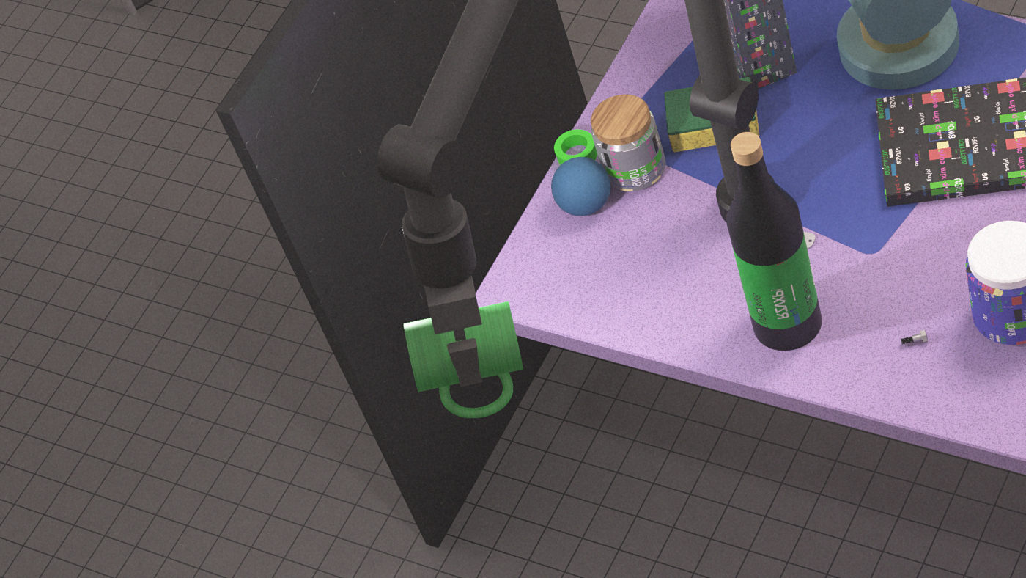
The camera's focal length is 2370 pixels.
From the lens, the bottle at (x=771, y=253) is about 2.45 m away.
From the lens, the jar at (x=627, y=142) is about 2.70 m away.
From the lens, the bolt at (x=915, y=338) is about 2.54 m away.
